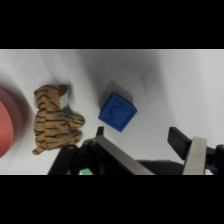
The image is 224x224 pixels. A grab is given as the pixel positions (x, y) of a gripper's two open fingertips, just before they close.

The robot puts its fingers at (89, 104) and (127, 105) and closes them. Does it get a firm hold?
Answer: No

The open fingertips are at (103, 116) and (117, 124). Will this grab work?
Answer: No

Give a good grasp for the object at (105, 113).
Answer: [[98, 100], [131, 124]]

